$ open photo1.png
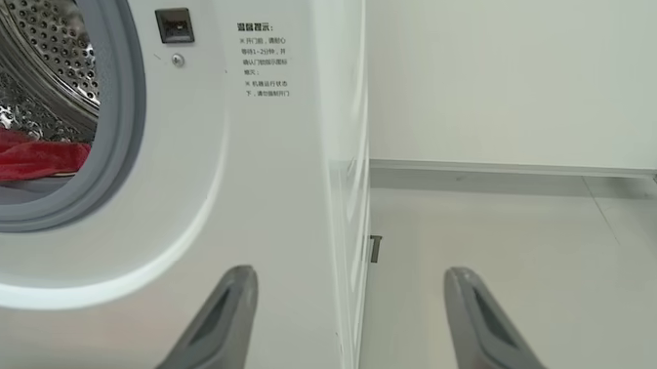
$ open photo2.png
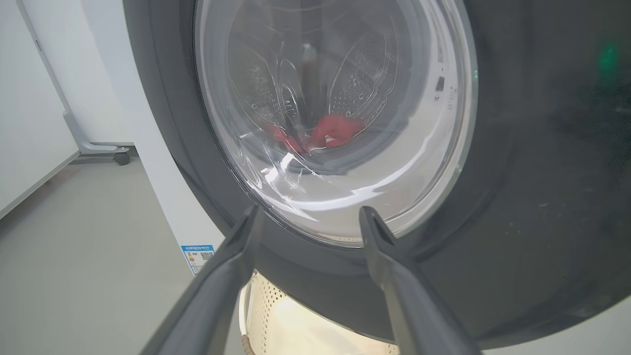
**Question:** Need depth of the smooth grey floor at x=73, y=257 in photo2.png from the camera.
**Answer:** 609 mm

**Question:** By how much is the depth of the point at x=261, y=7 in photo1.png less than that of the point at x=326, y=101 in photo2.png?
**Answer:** 124 mm

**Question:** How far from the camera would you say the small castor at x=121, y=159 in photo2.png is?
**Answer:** 998 mm

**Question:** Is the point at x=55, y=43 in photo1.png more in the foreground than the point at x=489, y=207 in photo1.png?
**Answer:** yes

